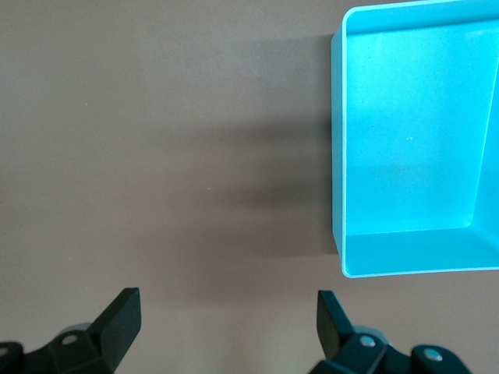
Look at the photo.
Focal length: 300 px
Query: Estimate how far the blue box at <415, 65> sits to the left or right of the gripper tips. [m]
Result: right: 0.236 metres
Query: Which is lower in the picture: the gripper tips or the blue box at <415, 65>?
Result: the gripper tips
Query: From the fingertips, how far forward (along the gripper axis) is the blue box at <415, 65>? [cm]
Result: 26.5 centimetres
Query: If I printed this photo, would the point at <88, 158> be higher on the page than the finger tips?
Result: yes
